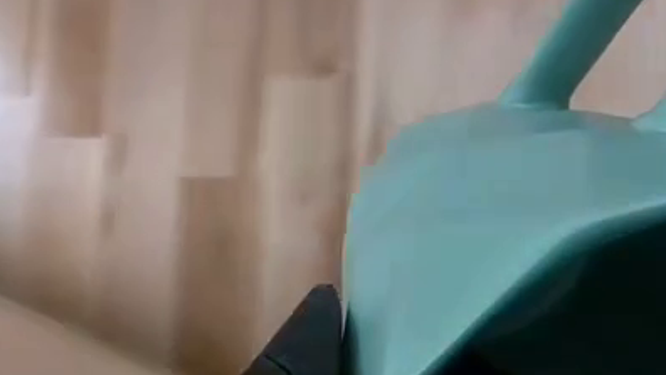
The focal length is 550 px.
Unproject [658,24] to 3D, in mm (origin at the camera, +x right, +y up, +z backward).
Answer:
(137, 69, -238)

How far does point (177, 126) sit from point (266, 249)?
0.253 feet

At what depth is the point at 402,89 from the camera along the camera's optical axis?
0.255 meters

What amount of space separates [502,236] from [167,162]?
0.740ft

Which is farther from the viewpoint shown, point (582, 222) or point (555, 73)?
point (555, 73)

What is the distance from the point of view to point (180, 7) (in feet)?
0.910

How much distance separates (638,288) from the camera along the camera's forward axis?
3.93 inches

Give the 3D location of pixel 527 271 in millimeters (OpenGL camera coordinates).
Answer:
(23, -10, -67)

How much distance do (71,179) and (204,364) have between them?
12.0 centimetres

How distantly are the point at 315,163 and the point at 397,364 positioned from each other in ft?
0.630

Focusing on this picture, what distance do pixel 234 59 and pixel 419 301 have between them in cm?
21.8

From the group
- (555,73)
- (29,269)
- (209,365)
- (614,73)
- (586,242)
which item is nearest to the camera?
(586,242)

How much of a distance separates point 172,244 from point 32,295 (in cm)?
8.6

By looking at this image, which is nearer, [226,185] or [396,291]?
[396,291]

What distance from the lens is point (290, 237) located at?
0.260 meters

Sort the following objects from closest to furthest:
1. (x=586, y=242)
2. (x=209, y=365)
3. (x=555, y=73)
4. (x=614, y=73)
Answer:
(x=586, y=242) → (x=555, y=73) → (x=614, y=73) → (x=209, y=365)

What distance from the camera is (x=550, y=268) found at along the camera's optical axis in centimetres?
6.7

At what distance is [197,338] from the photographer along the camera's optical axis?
0.265 m

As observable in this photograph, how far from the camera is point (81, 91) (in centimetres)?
28.4

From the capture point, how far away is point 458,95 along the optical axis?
251mm

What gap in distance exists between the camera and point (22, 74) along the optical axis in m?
0.291

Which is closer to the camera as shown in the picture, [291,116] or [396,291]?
[396,291]

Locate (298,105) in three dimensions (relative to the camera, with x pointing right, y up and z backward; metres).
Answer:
(-0.017, 0.039, -0.263)
